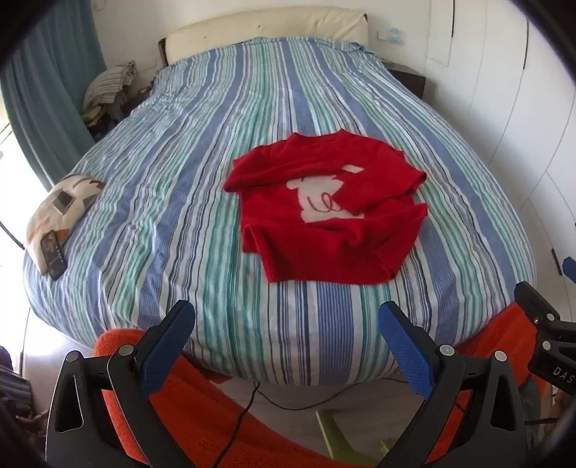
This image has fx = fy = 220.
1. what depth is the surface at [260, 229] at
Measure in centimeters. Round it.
37 centimetres
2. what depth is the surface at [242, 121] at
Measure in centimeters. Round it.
68 centimetres
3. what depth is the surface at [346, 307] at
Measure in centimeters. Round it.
32 centimetres
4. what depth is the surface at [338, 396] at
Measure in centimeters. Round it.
58 centimetres
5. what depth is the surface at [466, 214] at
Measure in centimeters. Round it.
38 centimetres
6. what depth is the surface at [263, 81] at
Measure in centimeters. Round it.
97 centimetres
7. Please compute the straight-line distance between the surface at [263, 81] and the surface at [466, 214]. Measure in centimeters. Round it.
112 centimetres
